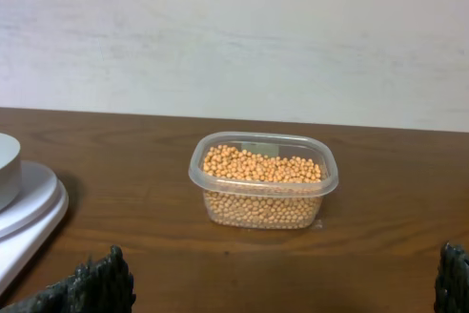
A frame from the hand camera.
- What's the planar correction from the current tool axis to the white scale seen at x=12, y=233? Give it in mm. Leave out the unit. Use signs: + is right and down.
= -241, 96
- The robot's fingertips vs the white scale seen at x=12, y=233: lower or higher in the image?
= lower
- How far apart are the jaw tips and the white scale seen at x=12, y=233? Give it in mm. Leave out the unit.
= 302
